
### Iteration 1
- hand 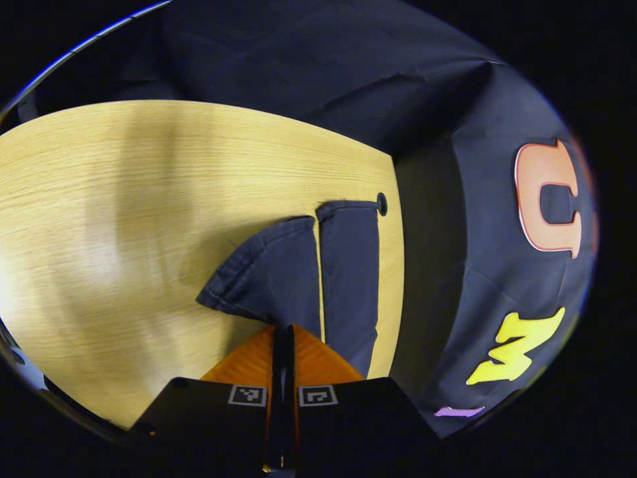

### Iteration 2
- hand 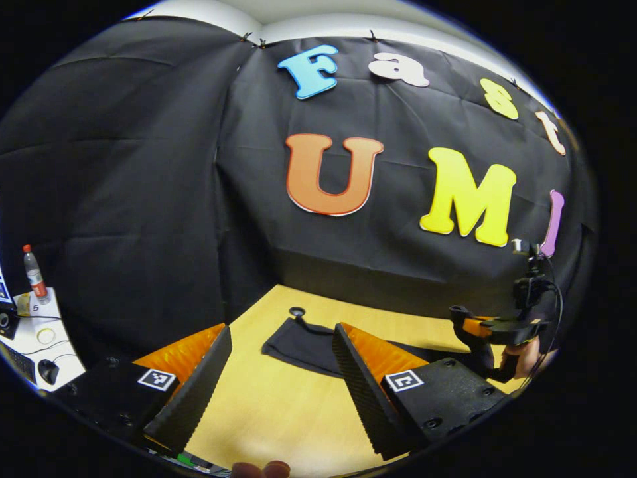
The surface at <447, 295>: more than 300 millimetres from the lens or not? Yes.
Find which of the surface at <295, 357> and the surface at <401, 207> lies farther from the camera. Looks like the surface at <401, 207>.
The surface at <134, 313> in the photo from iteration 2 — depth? Maybe 491 millimetres.
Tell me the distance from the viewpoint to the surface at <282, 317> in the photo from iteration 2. About 618 millimetres from the camera.
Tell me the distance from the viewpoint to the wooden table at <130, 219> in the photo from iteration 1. It's about 118 millimetres away.
